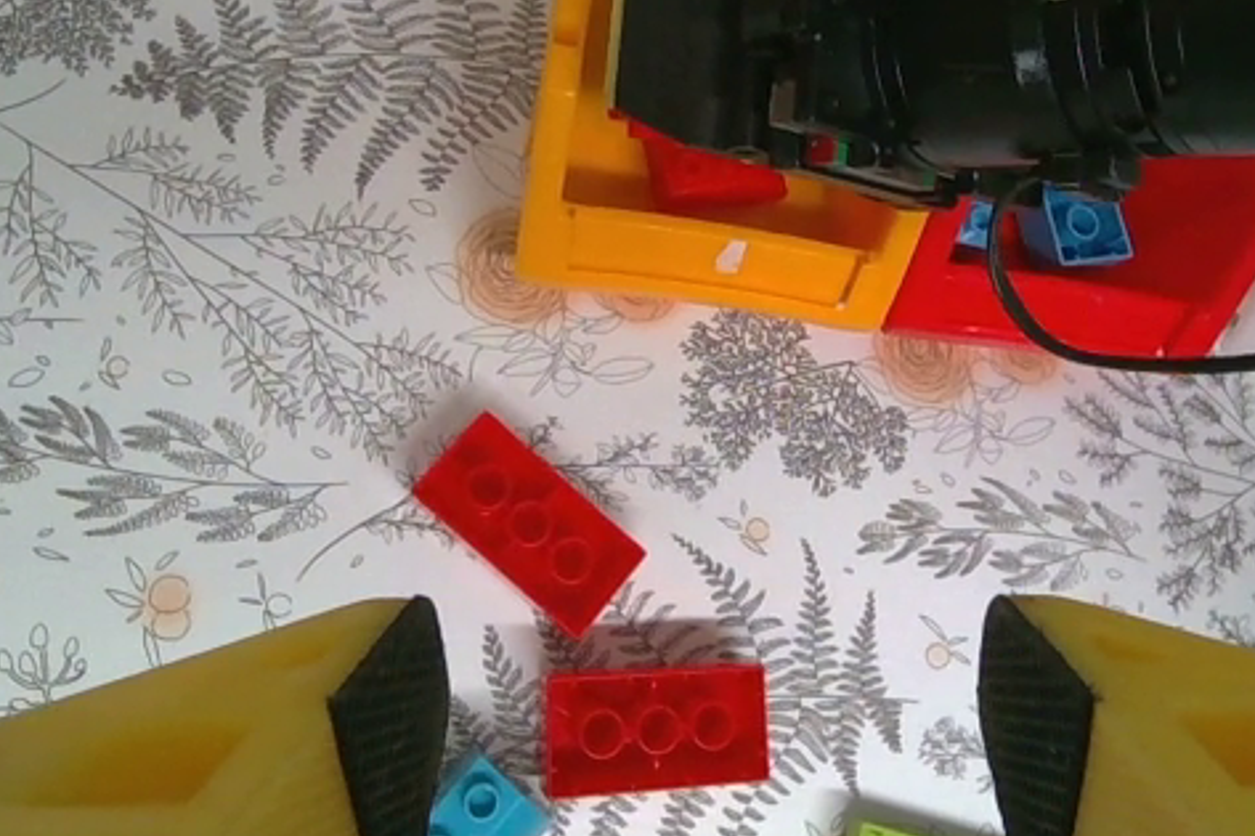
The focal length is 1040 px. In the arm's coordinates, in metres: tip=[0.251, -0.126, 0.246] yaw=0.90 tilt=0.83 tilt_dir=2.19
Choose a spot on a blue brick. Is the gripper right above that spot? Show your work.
Blue brick: pixel (486, 824)
Going straight down, the gripper lands at: (482, 637)
Error right in the image ≈ 0.000 m
Error up in the image ≈ -0.046 m
Image right, in the arm's axes = (cos(yaw), sin(yaw)) = (cos(0.90), sin(0.90)) = (0.622, 0.783)
Image up, in the arm's axes = (-sin(yaw), cos(yaw)) = (-0.783, 0.622)
Move = error right * image right + error up * image up = 0.000 * (0.622, 0.783) + (-0.046) * (-0.783, 0.622) = (0.036, -0.029) m
Target = tip + move = (0.251, -0.126) + (0.036, -0.029) = (0.287, -0.155) m
Distance to move = sqrt(0.036^2 + (-0.029)^2) = 0.046 m
Lined up (within 0.02 m)? 0.046 >= 0.02, so no
